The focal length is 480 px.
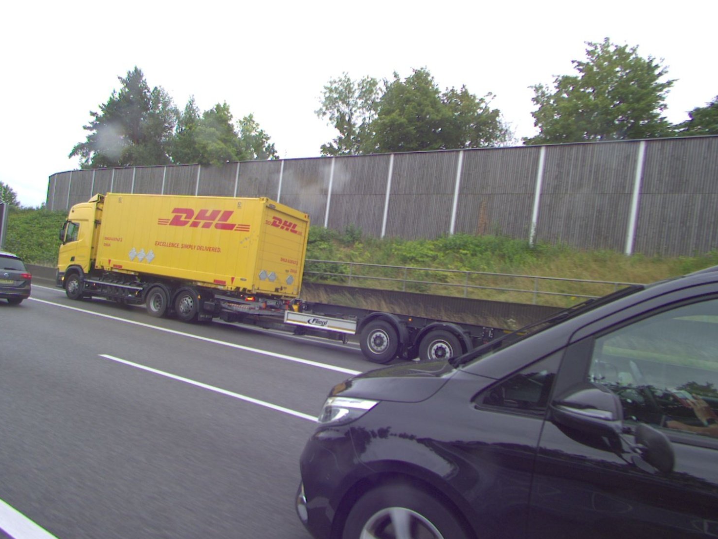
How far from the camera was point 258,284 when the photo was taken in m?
13.8

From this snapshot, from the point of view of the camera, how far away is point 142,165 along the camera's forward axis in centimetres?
4002

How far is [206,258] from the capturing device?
14779mm

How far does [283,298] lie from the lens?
593 inches

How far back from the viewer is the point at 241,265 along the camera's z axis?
46.5 ft

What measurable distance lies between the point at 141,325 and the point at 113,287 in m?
4.58

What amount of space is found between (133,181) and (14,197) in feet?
149

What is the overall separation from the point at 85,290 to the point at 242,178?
17.8 meters

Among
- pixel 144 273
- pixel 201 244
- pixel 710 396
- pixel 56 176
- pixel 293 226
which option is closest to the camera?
pixel 710 396

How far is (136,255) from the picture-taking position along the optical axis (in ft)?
53.4

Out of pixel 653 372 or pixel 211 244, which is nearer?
pixel 653 372

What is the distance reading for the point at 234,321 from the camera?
48.5ft

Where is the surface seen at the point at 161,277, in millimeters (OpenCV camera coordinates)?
(-7130, 273, 16898)

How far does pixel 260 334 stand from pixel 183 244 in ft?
12.5

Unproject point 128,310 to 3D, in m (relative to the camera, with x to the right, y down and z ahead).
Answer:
(-8.36, 1.41, 16.93)

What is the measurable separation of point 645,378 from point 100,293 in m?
18.0

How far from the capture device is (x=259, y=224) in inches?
551

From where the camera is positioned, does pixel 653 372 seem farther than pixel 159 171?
No

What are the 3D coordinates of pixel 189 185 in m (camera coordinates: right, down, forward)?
(-13.02, -6.16, 36.29)

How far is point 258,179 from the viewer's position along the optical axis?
32859 millimetres

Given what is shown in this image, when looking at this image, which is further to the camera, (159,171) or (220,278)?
(159,171)

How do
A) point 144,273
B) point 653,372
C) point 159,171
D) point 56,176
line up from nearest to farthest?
point 653,372
point 144,273
point 159,171
point 56,176

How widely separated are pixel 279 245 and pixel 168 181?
91.1 ft
